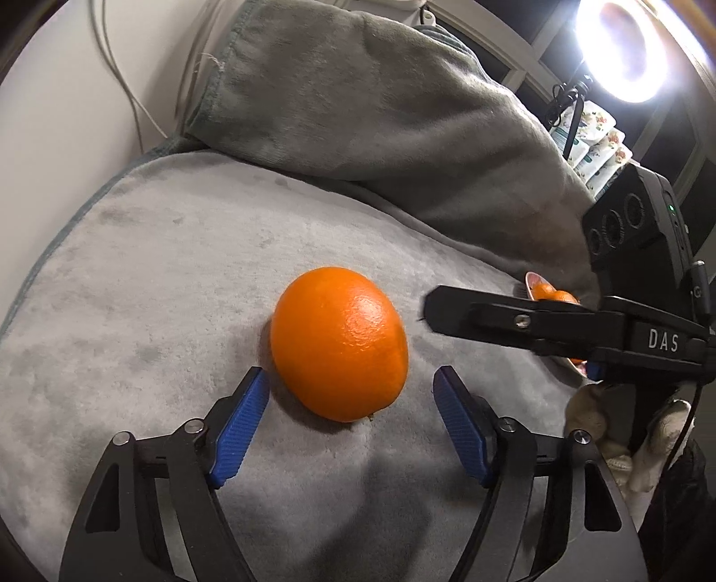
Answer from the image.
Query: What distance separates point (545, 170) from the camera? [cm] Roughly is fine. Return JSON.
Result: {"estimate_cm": 25}
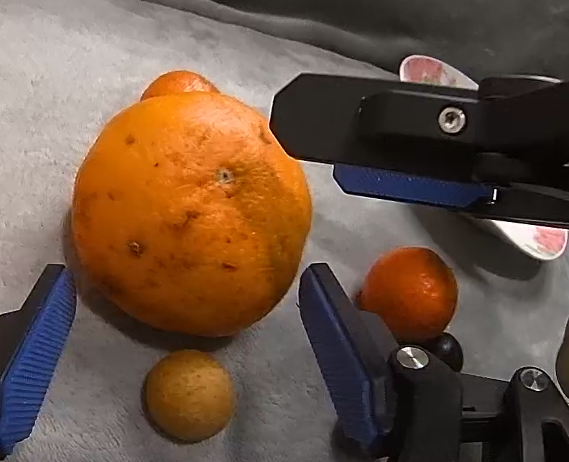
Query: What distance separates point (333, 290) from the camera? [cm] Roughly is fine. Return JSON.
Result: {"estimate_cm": 11}
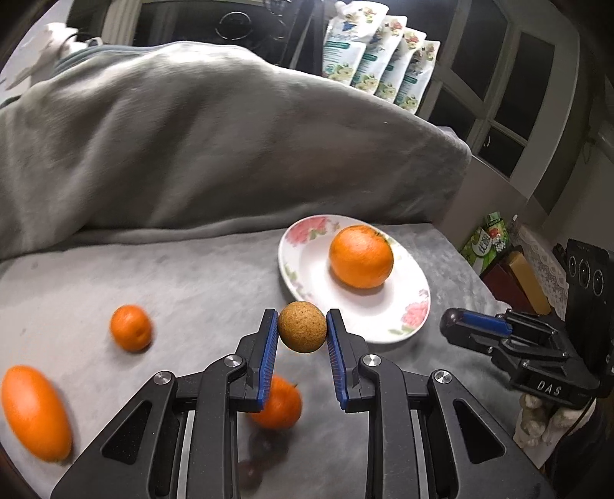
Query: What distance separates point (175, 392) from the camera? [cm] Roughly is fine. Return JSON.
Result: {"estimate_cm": 6}
